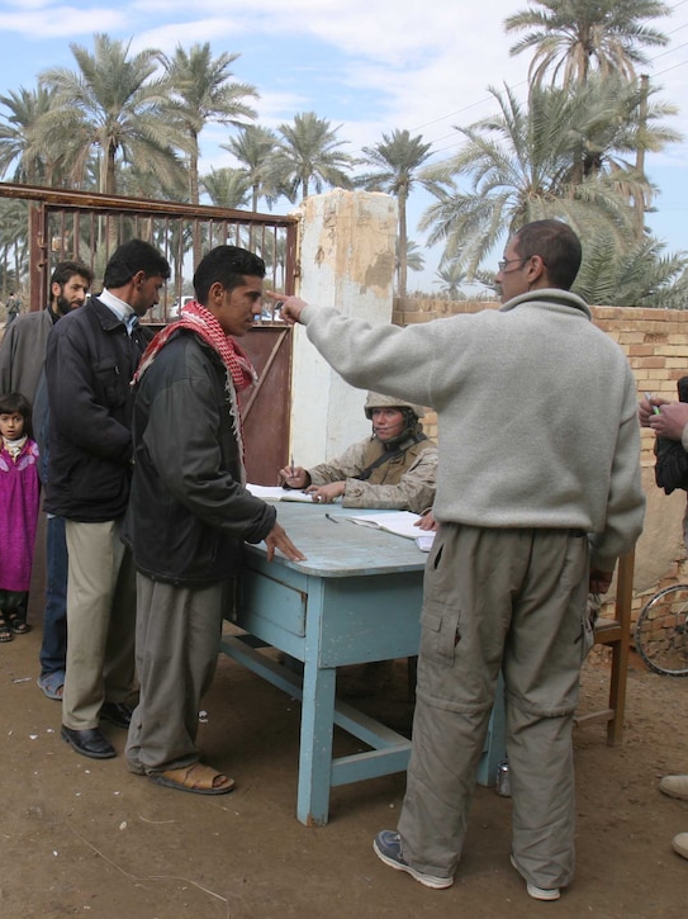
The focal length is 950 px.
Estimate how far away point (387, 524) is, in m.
3.635
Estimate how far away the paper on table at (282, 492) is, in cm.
412.9
